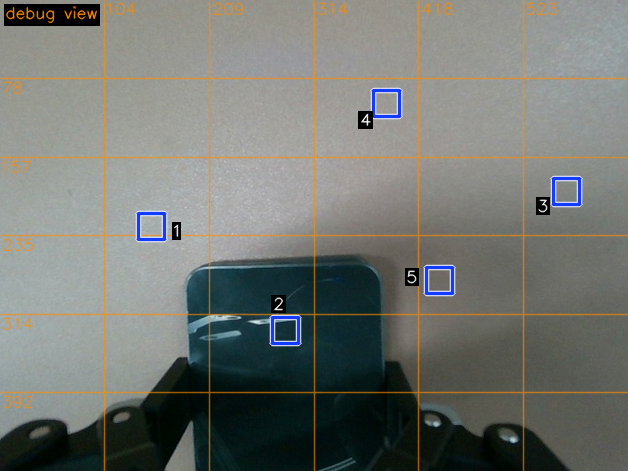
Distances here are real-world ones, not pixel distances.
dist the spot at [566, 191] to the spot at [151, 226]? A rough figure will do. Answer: 165 millimeters
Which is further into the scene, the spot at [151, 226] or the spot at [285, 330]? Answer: the spot at [151, 226]
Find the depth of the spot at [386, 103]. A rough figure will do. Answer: 149 millimeters
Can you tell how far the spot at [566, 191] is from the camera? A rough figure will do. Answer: 141 millimeters
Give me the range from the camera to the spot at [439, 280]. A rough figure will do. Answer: 147 millimeters
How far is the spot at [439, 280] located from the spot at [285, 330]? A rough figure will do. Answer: 62 millimeters
